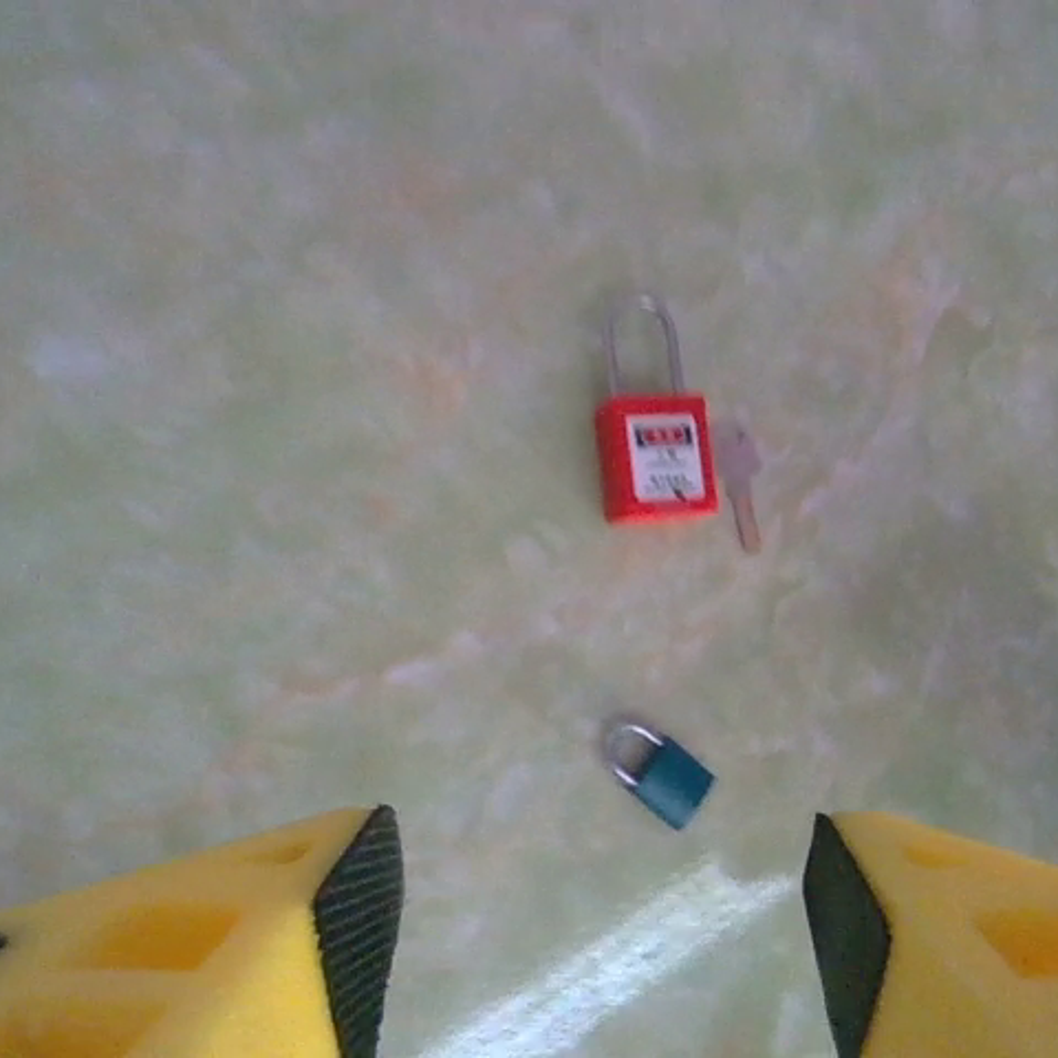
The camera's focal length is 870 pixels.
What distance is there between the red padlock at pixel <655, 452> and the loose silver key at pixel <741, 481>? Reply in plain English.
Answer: Straight-line distance, the red padlock at pixel <655, 452> to the loose silver key at pixel <741, 481>: 0.05 metres.
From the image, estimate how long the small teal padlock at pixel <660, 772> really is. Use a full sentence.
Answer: Lengthwise, the small teal padlock at pixel <660, 772> comes in at around 0.04 metres.
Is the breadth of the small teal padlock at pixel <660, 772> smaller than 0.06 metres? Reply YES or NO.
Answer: YES
